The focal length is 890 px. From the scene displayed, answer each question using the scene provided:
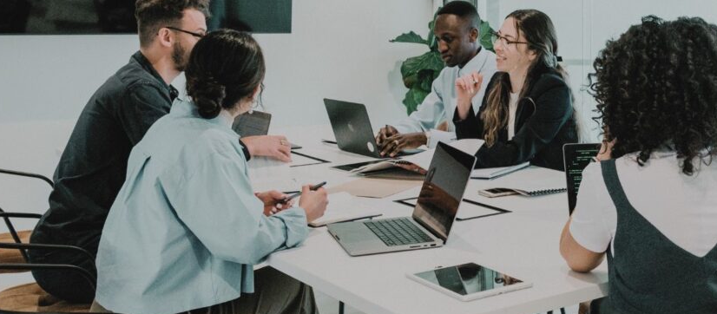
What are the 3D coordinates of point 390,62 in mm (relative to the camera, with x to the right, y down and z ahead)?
(205, -607, 5750)

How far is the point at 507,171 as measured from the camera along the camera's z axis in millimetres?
3168

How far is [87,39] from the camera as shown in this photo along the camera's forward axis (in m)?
4.69

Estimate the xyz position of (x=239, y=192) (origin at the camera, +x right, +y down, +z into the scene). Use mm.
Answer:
(-278, 82, 2086)

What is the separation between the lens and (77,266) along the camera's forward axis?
242cm

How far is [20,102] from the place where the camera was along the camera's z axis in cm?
455

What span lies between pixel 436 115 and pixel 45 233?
2285 millimetres

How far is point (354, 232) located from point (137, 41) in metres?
2.88

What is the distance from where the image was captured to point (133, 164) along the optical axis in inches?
88.6

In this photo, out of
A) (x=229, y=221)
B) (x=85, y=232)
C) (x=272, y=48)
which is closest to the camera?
(x=229, y=221)

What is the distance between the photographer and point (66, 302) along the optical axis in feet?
8.69

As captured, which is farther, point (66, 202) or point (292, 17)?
point (292, 17)

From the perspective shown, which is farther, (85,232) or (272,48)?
(272,48)

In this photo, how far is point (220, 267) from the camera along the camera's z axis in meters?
2.18

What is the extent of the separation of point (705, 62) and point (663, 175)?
0.76 ft

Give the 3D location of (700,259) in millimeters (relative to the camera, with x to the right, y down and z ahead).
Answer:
(656, 197, 1692)

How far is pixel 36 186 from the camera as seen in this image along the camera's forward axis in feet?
15.3

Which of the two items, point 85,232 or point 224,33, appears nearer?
point 224,33

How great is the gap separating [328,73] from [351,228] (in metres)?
3.24

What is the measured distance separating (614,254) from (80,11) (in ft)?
11.5

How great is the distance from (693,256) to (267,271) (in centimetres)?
114

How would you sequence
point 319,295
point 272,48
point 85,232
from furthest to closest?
1. point 272,48
2. point 319,295
3. point 85,232

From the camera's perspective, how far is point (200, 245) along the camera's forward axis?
85.9 inches
